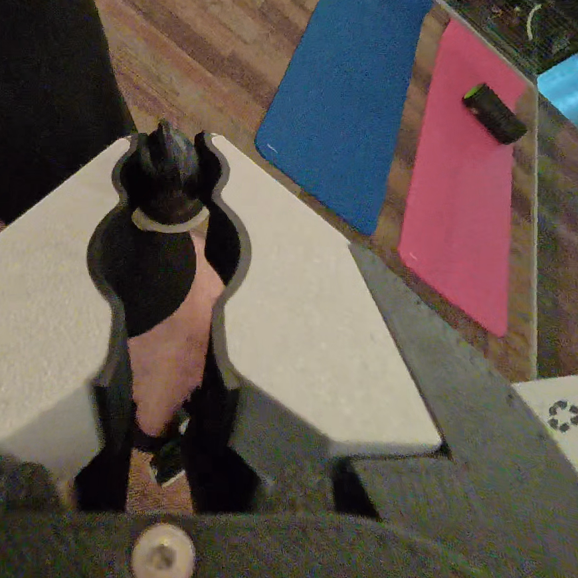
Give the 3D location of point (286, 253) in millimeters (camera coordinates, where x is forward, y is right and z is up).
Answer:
(95, -1, 7)

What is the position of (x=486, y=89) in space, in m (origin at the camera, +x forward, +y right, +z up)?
(2.912, 0.982, 1.065)

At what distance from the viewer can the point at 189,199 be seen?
12.2 cm

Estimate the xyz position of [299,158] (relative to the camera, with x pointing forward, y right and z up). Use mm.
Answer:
(2045, 27, 514)

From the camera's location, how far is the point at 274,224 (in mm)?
100

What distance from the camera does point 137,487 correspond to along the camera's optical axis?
1.337m

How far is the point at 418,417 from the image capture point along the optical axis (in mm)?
75

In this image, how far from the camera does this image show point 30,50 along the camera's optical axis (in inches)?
6.42

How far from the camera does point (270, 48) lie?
2.145m

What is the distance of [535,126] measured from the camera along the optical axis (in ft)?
11.213

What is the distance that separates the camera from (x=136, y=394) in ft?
0.977

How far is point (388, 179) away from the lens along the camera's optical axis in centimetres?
235.7
